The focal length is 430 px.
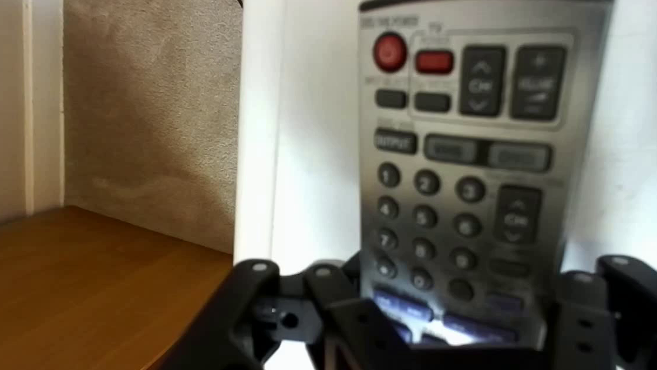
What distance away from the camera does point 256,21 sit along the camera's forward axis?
172 mm

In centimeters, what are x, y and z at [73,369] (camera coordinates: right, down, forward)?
(-34.0, 24.5, 56.5)

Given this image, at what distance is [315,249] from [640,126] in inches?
4.65

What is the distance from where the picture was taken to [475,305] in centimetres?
10.7

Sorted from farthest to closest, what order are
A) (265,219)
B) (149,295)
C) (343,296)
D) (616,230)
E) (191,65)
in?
(191,65), (149,295), (265,219), (616,230), (343,296)

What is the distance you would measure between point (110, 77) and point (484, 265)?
1064 mm

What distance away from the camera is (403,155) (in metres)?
0.103

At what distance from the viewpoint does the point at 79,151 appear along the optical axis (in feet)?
3.429

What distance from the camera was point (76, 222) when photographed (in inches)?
38.92

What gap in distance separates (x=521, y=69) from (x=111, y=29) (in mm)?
1069

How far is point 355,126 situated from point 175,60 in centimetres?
87.4

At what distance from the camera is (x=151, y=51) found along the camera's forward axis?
0.940 metres

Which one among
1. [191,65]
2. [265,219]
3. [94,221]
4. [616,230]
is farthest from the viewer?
[94,221]

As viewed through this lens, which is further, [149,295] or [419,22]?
[149,295]

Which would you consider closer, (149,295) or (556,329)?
(556,329)

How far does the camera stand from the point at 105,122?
1.007 m

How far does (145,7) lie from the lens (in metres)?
0.928

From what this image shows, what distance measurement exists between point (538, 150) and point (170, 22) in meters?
0.974

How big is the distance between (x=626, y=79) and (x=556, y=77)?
7.1cm

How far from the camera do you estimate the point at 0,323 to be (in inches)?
24.51

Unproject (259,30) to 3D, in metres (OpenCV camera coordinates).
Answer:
(-0.028, -0.061, 0.172)

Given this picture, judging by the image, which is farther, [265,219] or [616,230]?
[265,219]

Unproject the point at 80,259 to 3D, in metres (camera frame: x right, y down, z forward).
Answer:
(-0.486, 0.145, 0.836)
